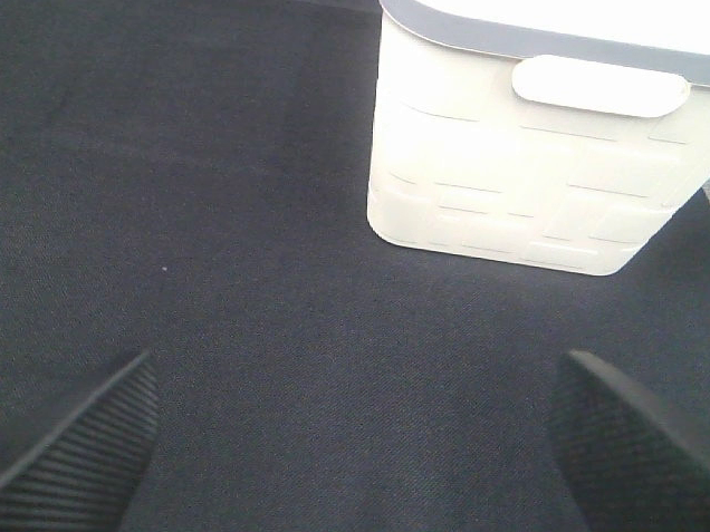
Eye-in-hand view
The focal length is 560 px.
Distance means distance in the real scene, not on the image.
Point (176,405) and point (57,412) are 11 inches apart.
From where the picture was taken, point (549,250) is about 17 inches away.
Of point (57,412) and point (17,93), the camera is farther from point (17,93).
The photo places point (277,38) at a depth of 24 inches.
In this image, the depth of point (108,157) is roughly 19 inches.
